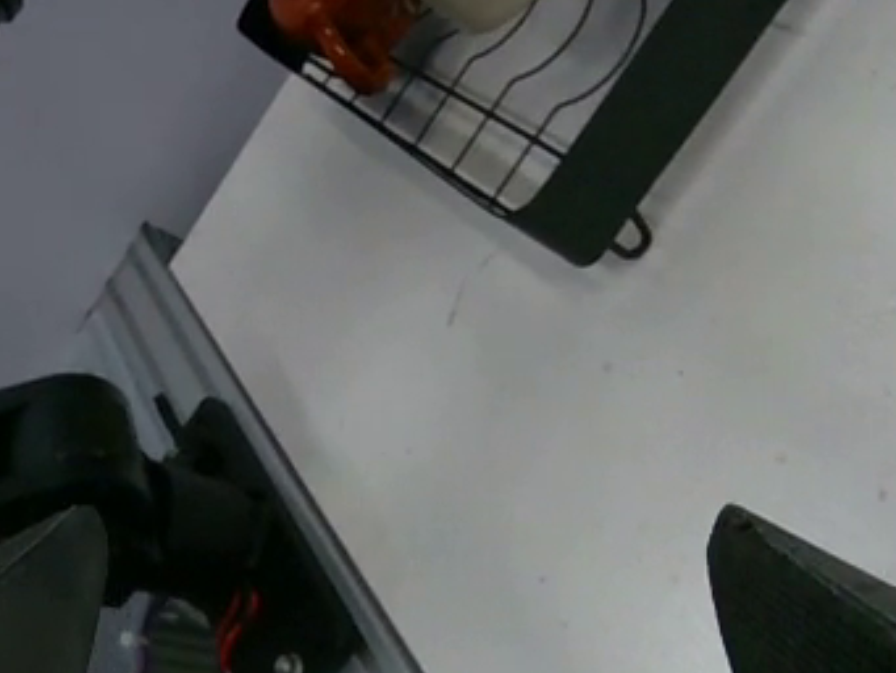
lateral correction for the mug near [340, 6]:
left
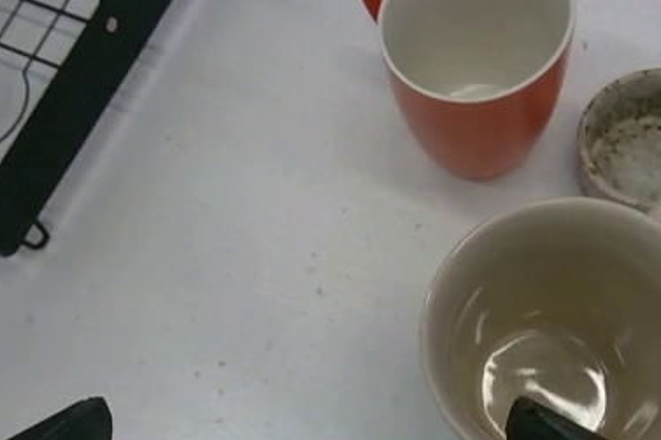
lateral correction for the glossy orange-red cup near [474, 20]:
right
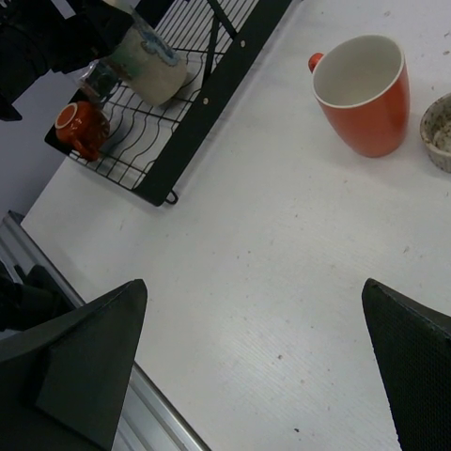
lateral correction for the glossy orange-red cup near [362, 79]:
right
